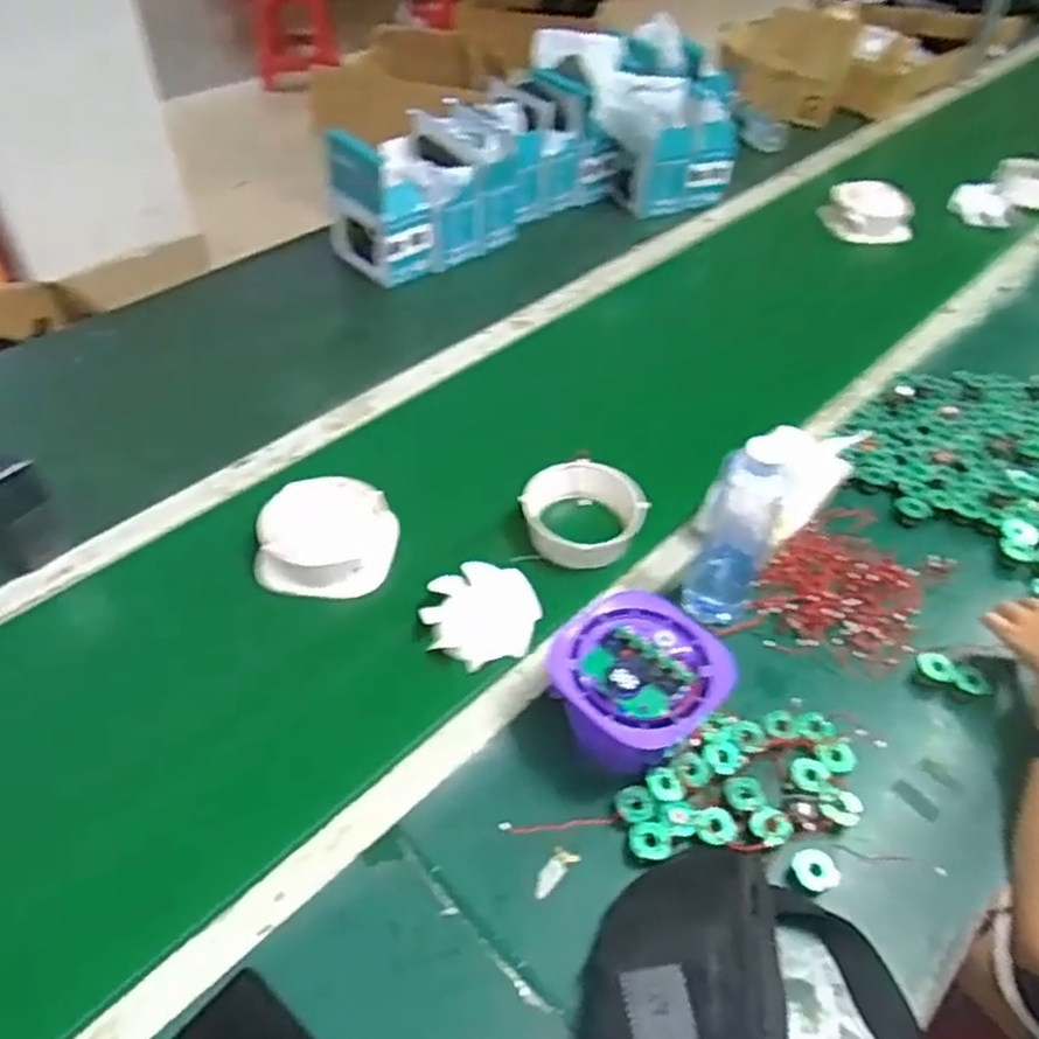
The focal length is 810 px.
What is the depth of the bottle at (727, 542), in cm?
79.8
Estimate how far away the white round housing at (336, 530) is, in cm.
87.8
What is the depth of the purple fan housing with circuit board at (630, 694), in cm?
74.1
